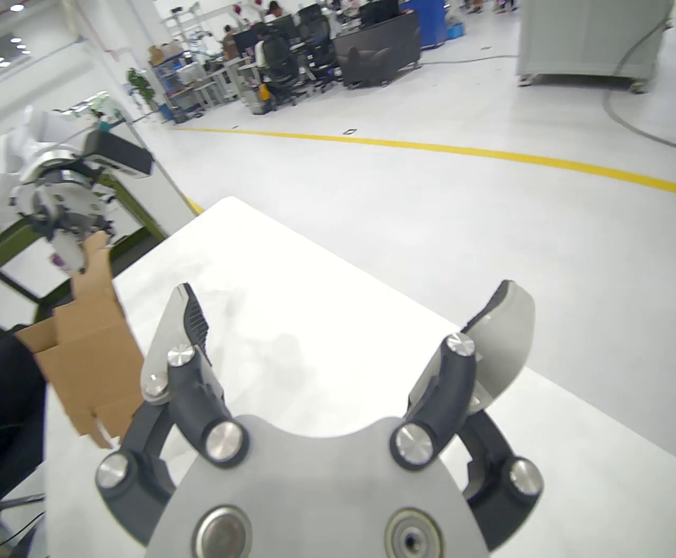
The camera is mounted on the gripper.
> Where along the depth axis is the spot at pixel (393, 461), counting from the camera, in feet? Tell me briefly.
Close to 0.2 feet.
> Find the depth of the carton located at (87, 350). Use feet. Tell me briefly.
Roughly 0.8 feet from the viewpoint.
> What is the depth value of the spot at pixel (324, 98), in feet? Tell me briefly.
Looks like 9.2 feet.
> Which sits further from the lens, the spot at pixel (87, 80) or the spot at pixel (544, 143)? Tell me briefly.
The spot at pixel (87, 80) is the farther one.
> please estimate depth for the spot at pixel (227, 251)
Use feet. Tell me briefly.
Around 1.9 feet.
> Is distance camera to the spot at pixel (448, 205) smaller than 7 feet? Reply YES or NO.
YES
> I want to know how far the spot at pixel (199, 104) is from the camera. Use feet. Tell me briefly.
About 11.0 feet.
